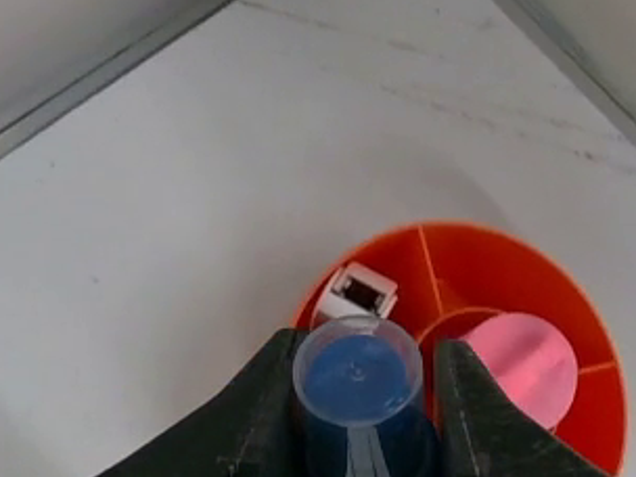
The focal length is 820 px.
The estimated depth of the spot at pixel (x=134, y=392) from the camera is 39 centimetres.
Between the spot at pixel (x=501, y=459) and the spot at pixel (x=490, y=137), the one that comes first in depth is the spot at pixel (x=501, y=459).
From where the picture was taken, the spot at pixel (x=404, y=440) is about 11 centimetres away.
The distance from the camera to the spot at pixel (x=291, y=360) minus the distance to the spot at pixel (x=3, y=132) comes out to -30 centimetres.
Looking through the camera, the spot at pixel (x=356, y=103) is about 46 centimetres away.
